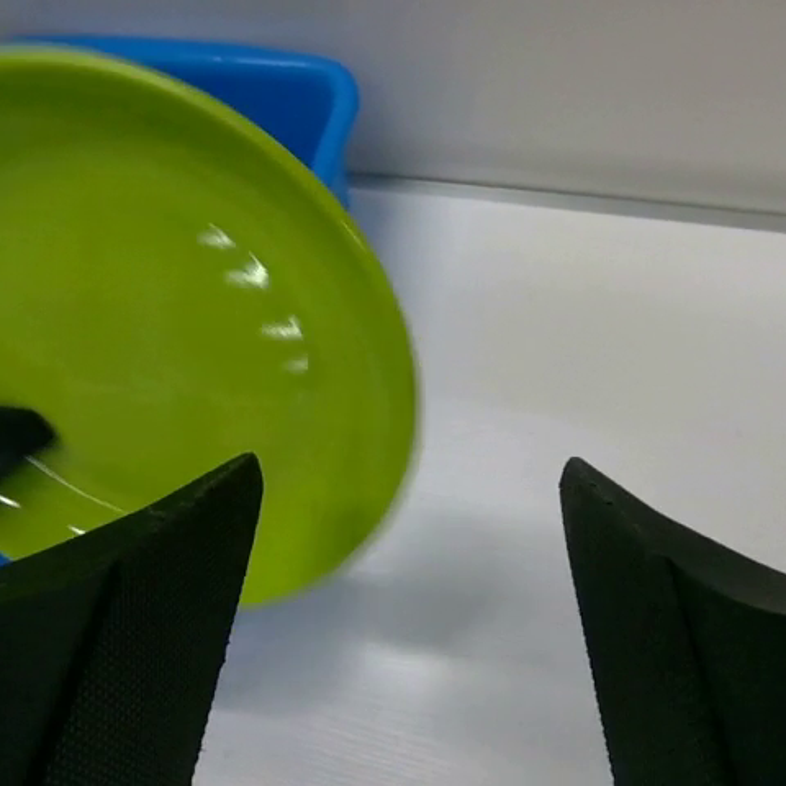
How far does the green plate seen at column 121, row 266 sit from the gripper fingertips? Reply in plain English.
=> The green plate lies roughly 9.5 centimetres from the fingertips.
